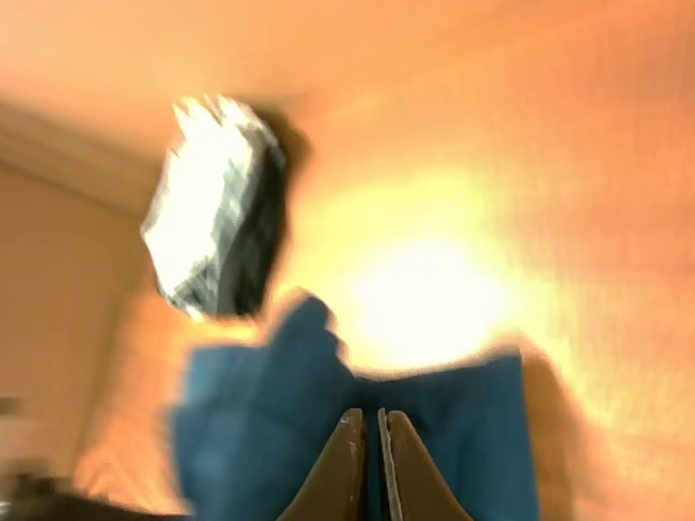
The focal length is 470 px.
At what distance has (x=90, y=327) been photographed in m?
0.952

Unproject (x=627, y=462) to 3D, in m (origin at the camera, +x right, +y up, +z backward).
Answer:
(0.159, -0.115, -0.254)

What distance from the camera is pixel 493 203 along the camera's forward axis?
0.368 m

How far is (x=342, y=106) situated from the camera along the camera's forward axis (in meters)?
0.565

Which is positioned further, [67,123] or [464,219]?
[67,123]

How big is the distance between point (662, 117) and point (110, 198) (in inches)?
38.55

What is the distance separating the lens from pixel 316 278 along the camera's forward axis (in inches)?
20.18

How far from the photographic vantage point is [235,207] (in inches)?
23.09

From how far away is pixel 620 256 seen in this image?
0.936ft

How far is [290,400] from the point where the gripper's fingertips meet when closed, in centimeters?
17.5

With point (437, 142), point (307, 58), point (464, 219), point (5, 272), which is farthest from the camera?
point (5, 272)

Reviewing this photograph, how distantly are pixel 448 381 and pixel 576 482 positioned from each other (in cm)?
9.9

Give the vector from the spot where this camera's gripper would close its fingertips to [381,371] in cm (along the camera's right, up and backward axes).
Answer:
(2.4, -6.2, -31.5)

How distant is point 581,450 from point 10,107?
40.53 inches

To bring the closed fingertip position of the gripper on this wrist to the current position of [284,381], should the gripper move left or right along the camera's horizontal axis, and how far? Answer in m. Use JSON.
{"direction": "left", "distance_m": 0.041}

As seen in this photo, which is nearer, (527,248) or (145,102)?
(527,248)

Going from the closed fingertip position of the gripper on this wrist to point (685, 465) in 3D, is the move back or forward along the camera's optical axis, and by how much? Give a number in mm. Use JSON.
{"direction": "forward", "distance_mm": 139}

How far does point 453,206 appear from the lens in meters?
0.398

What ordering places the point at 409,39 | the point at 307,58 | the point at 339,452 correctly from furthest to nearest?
the point at 307,58, the point at 409,39, the point at 339,452

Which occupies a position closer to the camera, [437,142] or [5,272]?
[437,142]

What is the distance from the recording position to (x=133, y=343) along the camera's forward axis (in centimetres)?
85.3

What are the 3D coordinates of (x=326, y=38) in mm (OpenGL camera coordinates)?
(-21, 234, -494)

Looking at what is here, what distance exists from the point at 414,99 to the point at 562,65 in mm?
155

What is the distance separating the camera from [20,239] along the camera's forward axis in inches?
35.38

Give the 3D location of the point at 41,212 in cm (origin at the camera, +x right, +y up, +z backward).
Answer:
(-57.3, 9.1, -91.9)

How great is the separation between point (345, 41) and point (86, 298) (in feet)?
2.455

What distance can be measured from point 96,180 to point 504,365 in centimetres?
92.8
